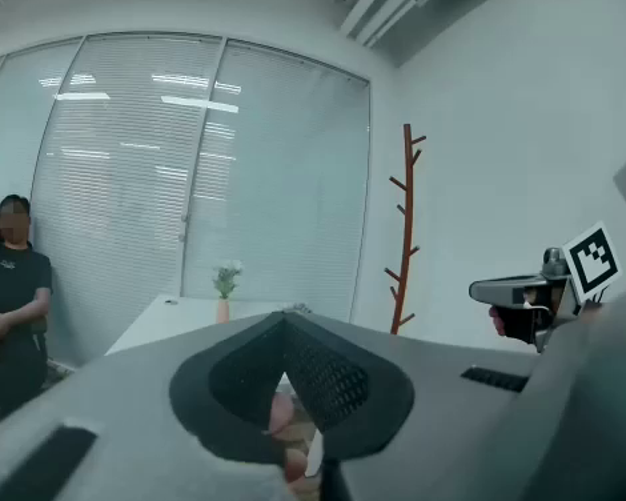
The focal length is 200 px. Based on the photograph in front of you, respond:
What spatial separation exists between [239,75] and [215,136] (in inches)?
17.58

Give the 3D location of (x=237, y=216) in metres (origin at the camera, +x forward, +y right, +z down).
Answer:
(1.021, -0.406, -0.178)

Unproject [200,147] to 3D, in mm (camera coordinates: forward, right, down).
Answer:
(876, -601, -546)

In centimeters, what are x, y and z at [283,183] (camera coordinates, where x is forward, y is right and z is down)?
(108.7, -16.7, -38.3)

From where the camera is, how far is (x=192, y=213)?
92.5 centimetres

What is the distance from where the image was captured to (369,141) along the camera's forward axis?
49.56 inches

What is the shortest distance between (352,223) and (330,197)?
0.222 metres

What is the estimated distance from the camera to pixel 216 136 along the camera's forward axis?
2.949 feet

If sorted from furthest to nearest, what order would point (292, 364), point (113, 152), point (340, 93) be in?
point (340, 93) > point (113, 152) > point (292, 364)

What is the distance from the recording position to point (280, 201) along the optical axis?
1098 mm

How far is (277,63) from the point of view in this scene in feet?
3.088

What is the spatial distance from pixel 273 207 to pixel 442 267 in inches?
40.43

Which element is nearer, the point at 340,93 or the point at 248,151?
the point at 248,151

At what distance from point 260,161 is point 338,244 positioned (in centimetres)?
69.6

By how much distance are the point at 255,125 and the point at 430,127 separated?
1.145 metres

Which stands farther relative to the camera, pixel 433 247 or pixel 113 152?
pixel 433 247

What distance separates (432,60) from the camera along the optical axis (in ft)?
3.185

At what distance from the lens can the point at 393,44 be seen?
1.232 m

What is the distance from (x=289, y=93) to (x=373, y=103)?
2.124 ft

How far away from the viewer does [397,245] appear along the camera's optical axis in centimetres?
143.1

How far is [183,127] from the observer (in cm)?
80.8

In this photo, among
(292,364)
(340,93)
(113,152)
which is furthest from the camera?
(340,93)

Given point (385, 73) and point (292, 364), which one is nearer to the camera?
point (292, 364)
